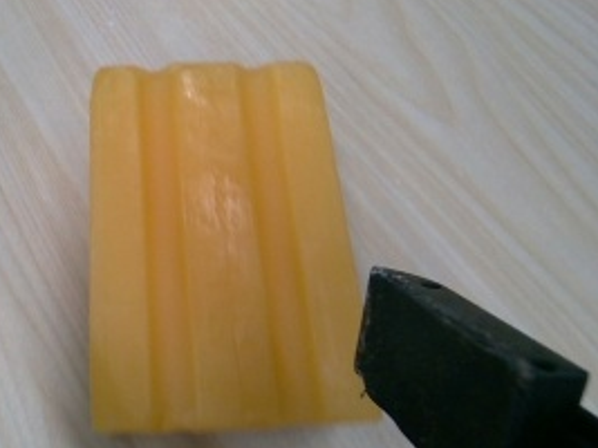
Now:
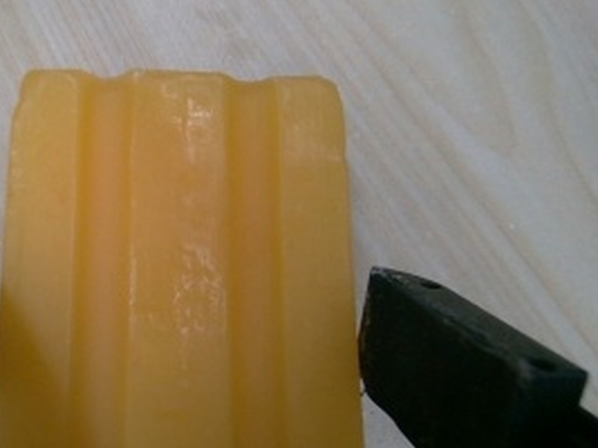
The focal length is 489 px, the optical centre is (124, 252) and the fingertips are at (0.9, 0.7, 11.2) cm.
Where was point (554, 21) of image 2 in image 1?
[469, 30]
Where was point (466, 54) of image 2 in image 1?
[409, 56]
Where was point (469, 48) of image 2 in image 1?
[410, 51]
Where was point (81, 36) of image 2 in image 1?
[124, 59]
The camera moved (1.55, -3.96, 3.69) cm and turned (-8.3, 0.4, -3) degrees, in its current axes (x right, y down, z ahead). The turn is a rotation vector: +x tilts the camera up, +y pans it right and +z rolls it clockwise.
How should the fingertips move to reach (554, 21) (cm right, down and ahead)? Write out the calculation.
In image 1: (469, 30)
Lens distortion: small
With the camera's turn undone = (469, 30) rotated by (8.3, -0.4, 3) degrees = (505, -40)
Parallax in y = -40 − 21 = -61 px
Pixels from centre = -40 − 252 = -292 px
Depth = (focal length × move down − pixels from centre × move ahead) ÷ parallax = (489 × (-3.96) − (-292) × 3.69) ÷ (-61) = (-1936.44 − (-1077.48)) ÷ (-61) = -858.96 ÷ (-61) = 14.1 cm
Right of the camera = (x − centre x) × depth ÷ focal length = (554 − 124) × 14.1 ÷ 489 = 12.4 cm
Down from the camera = (y − centre y) × depth ÷ focal length = (21 − 252) × 14.1 ÷ 489 = -6.7 cm
From the fingertips = (right, down, depth) − fingertips = (12.4, -6.7, 14.1) − (0.9, 0.7, 11.2) = (11.5, -7.4, 2.9) cm
Is that point where the fingertips would close? no
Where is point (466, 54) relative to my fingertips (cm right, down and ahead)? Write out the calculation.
In image 1: (409, 56)
Lens distortion: small
With the camera's turn undone = (409, 56) rotated by (8.3, -0.4, 3) degrees = (437, -14)
Parallax in y = -14 − 54 = -68 px
Pixels from centre = -14 − 252 = -266 px
Depth = (focal length × move down − pixels from centre × move ahead) ÷ parallax = (489 × (-3.96) − (-266) × 3.69) ÷ (-68) = (-1936.44 − (-981.54)) ÷ (-68) = -954.9 ÷ (-68) = 14.0 cm
Right of the camera ≈ 9.9 cm
Down from the camera ≈ -5.8 cm
From the fingertips = (right, down, depth) − fingertips = (9.9, -5.8, 14.0) − (0.9, 0.7, 11.2) = (9.0, -6.5, 2.8) cm
Is that point where the fingertips would close? no
